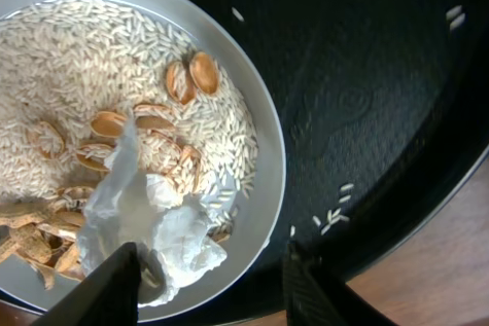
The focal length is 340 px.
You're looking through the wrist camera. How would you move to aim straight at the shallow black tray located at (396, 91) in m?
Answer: right by 0.090 metres, up by 0.023 metres
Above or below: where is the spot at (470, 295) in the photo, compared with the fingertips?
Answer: below
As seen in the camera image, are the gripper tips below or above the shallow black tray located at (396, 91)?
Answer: below
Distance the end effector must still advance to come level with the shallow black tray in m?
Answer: around 0.086 metres
